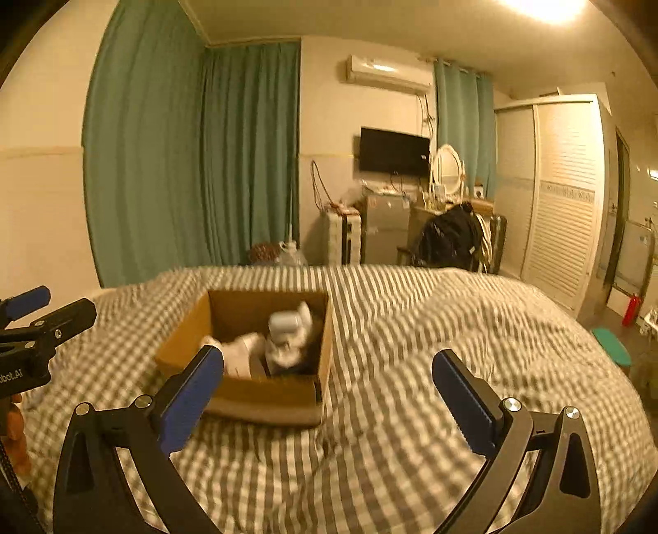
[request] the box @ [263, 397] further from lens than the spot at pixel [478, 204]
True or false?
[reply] false
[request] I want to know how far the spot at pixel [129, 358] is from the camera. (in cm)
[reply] 28.0cm
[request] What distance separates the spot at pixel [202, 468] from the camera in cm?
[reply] 21.4cm
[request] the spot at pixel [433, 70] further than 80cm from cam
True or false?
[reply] true
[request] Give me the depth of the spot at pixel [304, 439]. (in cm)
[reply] 27.2cm
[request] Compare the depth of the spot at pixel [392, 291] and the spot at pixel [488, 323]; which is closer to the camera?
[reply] the spot at pixel [488, 323]
